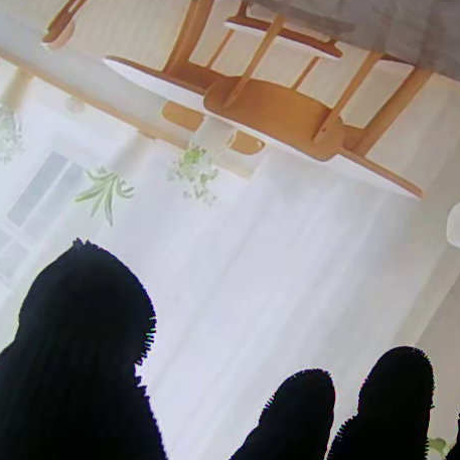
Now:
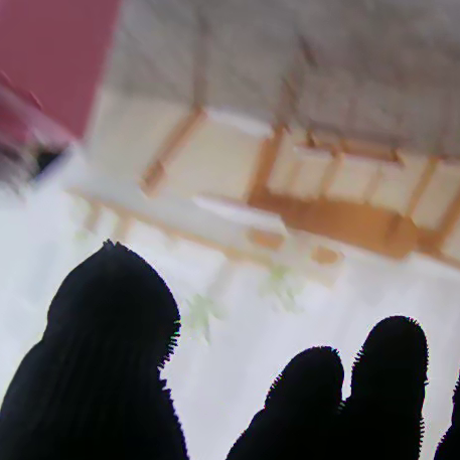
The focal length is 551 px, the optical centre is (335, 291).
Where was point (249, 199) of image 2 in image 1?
[168, 70]
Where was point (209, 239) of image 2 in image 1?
[120, 108]
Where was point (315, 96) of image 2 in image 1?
out of view
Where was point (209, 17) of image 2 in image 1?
out of view
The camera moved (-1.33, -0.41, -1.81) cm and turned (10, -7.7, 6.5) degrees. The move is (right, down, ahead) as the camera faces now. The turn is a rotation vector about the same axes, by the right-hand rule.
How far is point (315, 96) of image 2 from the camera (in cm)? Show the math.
Match in image 1: out of view, so can't triangulate
Estimated depth ≈ 51.8 cm
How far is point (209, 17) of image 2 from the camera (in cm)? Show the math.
Match in image 1: out of view, so can't triangulate
Estimated depth ≈ 41.5 cm
